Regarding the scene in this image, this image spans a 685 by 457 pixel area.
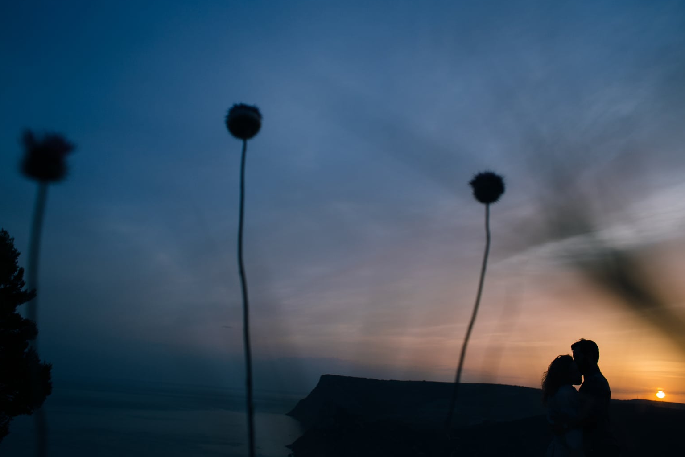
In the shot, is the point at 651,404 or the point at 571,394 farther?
the point at 651,404

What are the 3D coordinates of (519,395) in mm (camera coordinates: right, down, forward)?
(30020, 28292, 70990)

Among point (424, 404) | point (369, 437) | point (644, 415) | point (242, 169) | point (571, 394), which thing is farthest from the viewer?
point (424, 404)

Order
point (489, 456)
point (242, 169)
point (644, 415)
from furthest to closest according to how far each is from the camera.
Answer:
point (489, 456) > point (644, 415) > point (242, 169)

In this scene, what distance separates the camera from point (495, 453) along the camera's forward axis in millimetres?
47346

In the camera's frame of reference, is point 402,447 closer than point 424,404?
Yes

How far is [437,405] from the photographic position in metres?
75.0

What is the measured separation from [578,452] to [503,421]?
191 ft

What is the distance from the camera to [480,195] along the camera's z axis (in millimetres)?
6686

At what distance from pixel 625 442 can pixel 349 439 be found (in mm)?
46375

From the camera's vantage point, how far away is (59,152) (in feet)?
15.8

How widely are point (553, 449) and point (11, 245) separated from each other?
27.1 meters

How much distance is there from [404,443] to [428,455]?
3.60 meters

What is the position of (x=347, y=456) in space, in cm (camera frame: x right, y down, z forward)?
(69, 3355, 6169)

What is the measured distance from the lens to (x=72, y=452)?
78.6 meters

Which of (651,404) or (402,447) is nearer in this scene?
(651,404)

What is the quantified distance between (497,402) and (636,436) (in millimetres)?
45016

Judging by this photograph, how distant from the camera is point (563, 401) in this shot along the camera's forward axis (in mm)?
4891

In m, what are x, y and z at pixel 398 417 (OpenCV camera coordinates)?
(8.93, 30.07, 66.91)

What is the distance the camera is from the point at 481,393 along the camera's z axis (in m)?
76.7

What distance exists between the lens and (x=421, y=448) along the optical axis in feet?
172

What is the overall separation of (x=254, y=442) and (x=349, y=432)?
6798 centimetres

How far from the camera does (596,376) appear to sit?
16.4ft
